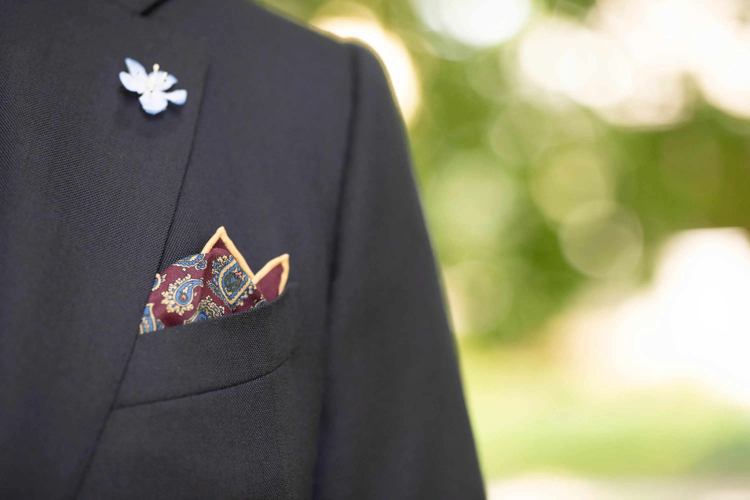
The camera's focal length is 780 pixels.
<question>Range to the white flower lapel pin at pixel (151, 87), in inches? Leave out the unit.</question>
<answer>17.4</answer>
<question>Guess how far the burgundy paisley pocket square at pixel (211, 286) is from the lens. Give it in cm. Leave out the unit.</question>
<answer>42.5</answer>
